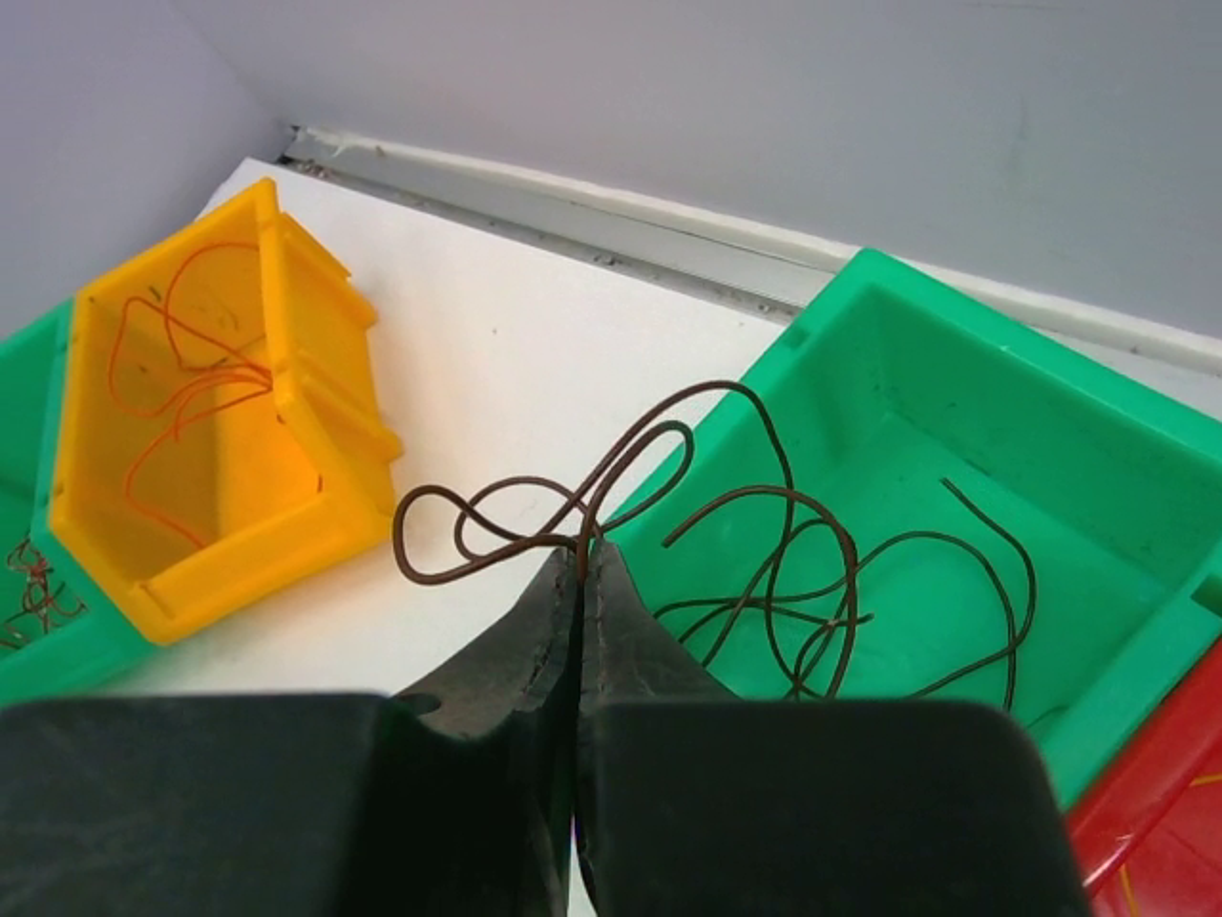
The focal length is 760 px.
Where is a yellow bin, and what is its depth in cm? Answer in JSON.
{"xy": [226, 453], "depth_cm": 39.4}
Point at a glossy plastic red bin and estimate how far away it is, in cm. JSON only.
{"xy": [1148, 822], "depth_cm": 13.9}
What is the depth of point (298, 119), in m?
0.543
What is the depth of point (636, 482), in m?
0.297
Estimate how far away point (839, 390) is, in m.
0.229
